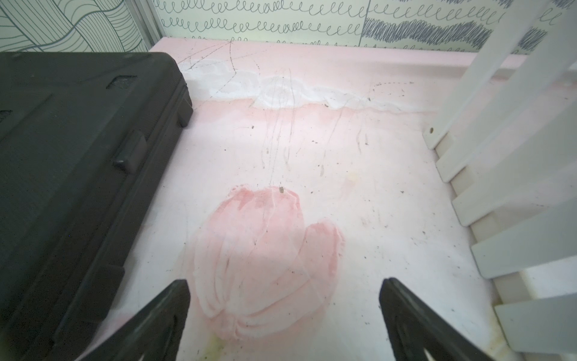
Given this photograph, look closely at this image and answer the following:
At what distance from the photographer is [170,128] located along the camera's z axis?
0.19 m

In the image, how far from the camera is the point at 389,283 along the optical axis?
0.295 feet

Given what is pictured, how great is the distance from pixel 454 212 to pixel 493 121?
0.233 feet

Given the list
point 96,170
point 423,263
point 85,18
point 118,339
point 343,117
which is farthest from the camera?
point 85,18

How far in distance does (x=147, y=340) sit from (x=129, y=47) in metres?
0.46

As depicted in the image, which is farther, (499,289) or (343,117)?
(343,117)

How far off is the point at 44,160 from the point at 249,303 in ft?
0.49

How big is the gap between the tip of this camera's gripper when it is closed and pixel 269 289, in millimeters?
51

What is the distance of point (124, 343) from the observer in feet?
0.20

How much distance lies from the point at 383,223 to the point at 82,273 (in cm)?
20.0

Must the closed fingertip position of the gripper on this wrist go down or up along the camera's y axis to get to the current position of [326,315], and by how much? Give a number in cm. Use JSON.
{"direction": "down", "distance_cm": 3.4}

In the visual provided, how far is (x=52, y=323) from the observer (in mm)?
98

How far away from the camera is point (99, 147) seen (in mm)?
130

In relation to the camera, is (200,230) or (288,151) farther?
(288,151)

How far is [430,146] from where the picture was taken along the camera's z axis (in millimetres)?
207

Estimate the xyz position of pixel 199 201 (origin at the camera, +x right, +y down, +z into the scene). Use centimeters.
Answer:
(-7.5, 2.1, 17.9)

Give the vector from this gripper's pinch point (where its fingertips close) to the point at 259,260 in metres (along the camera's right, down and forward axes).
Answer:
(-0.019, 0.008, 0.055)

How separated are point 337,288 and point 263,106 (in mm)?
202

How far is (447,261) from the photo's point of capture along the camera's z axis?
14.8 centimetres

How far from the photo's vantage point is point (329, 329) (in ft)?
0.41

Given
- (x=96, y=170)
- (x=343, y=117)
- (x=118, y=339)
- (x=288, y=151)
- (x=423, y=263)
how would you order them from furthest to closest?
(x=343, y=117)
(x=288, y=151)
(x=423, y=263)
(x=96, y=170)
(x=118, y=339)

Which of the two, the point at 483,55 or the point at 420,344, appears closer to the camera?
the point at 420,344

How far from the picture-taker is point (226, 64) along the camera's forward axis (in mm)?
312

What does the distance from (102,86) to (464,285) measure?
0.31 meters

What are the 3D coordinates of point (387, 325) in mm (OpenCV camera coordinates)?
(46, 63, 91)

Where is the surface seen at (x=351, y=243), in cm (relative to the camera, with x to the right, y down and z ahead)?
(5.1, 4.9, 15.6)

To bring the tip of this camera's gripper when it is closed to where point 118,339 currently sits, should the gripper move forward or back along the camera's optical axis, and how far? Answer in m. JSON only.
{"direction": "back", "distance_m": 0.033}
